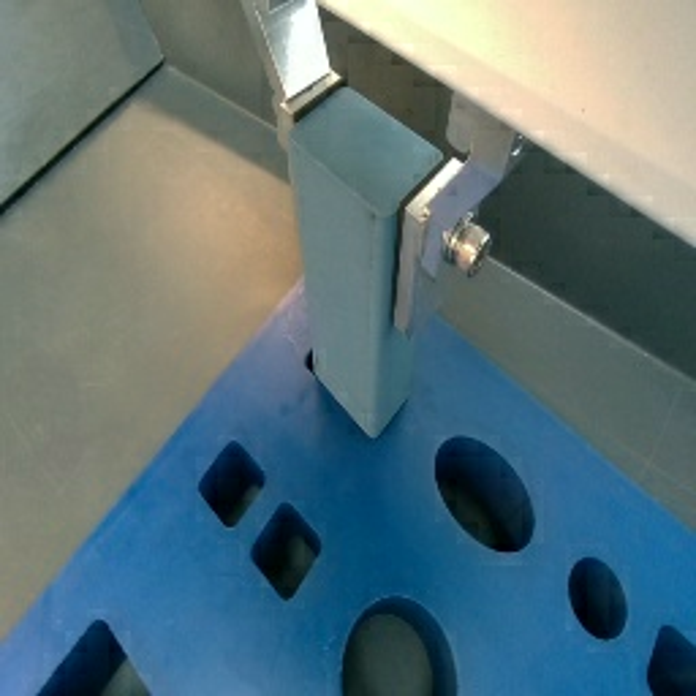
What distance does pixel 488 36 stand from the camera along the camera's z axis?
0.072 metres

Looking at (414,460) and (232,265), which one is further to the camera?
(232,265)

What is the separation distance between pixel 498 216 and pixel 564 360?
80 millimetres

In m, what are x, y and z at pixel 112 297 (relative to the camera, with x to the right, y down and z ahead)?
(-0.151, -0.025, 0.281)

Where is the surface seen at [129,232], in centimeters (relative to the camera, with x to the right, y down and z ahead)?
(-15.2, -6.2, 30.3)

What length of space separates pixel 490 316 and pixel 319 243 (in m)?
0.176

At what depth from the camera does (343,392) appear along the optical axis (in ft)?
0.603

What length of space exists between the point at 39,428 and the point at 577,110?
0.285 meters

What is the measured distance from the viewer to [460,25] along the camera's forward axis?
0.075m

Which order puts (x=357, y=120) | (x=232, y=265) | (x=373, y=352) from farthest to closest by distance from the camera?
(x=232, y=265)
(x=373, y=352)
(x=357, y=120)

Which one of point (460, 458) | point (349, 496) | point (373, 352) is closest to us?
point (373, 352)

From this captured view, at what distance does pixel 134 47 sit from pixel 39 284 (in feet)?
0.608

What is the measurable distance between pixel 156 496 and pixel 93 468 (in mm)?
80

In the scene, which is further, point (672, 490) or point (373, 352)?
point (672, 490)

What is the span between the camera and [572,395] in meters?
0.253

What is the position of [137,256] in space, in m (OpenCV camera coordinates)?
(-0.141, -0.048, 0.294)

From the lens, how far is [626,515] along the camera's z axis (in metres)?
0.177

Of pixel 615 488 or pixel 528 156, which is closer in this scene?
pixel 615 488

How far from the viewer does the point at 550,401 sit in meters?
0.252

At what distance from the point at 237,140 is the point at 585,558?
315 millimetres

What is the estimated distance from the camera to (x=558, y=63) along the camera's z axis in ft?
0.218

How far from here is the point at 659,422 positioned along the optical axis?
0.246m

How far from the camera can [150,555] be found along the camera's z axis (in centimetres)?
17.2
